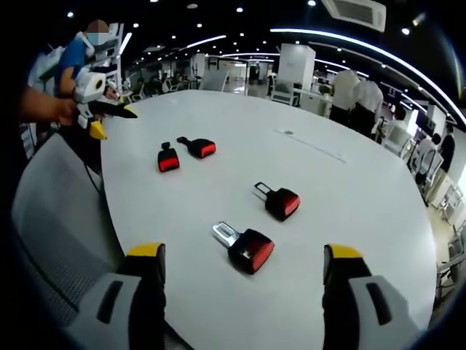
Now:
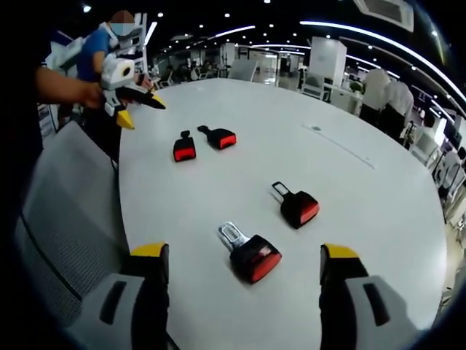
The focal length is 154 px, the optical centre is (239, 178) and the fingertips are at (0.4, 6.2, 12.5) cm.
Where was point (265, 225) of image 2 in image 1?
[252, 220]
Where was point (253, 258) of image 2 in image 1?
[249, 250]
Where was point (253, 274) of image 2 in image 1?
[251, 265]
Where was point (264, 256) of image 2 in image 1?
[259, 247]
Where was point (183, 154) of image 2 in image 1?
[168, 164]
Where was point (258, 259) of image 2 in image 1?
[254, 250]
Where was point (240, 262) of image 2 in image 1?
[238, 255]
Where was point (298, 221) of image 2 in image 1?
[283, 214]
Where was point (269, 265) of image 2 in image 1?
[265, 254]
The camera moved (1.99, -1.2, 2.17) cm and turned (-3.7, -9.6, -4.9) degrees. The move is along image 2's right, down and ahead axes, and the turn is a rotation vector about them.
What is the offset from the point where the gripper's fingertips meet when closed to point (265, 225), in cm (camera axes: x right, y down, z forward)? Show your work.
Match in image 1: (252, 220)
Lens distortion: small
With the camera's turn undone = (252, 220) rotated by (3.7, 9.6, 4.9) degrees = (275, 213)
Shift in y = 213 - 225 = -12 px
Pixels from centre = 213 - 178 = 35 px
Depth = (focal length * move down - pixels from centre * move ahead) / shift = (154 * (-1.2) - 35 * 2.17) / (-12) = (-184.8 - 75.95) / (-12) = -260.75 / (-12) = 21.7 cm
Right of the camera ≈ 3.9 cm
Down from the camera ≈ 7.0 cm
From the fingertips = (right, down, depth) - fingertips = (3.9, 7.0, 21.7) - (0.4, 6.2, 12.5) = (3.5, 0.8, 9.2) cm
Between the fingers? no
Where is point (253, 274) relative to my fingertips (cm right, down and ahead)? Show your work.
Match in image 1: (251, 265)
Lens distortion: too large to triangulate
Depth ≈ 14.4 cm
Right of the camera ≈ 1.5 cm
Down from the camera ≈ 10.4 cm
From the fingertips = (right, down, depth) - fingertips = (1.5, 10.4, 14.4) - (0.4, 6.2, 12.5) = (1.1, 4.2, 1.9) cm
Between the fingers? no
